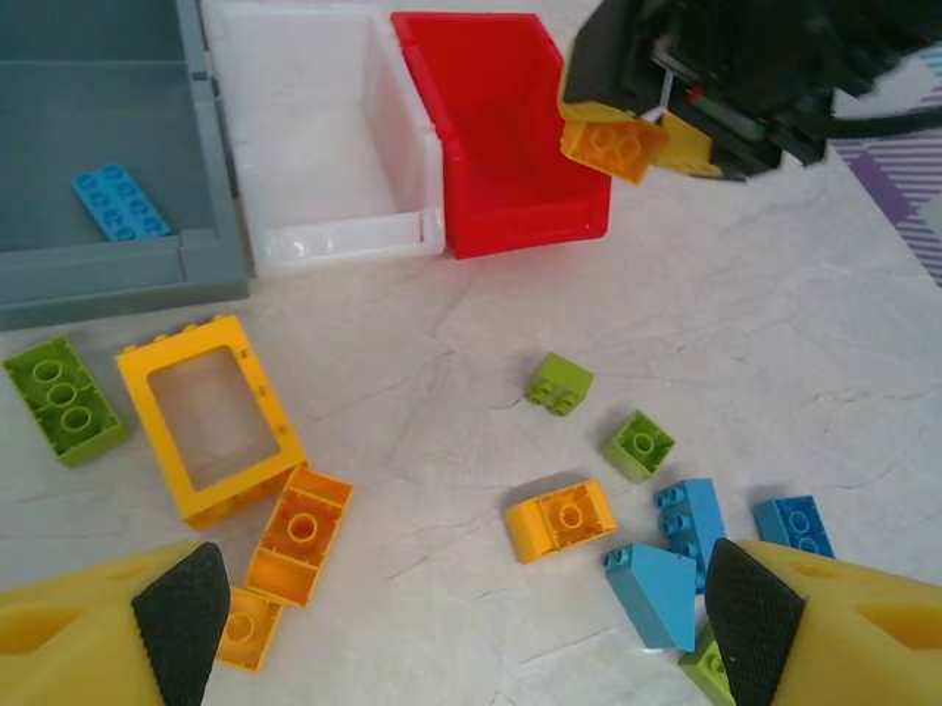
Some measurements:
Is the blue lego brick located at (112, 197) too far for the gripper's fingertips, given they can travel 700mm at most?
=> No
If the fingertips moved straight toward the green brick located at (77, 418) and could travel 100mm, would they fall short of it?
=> Yes
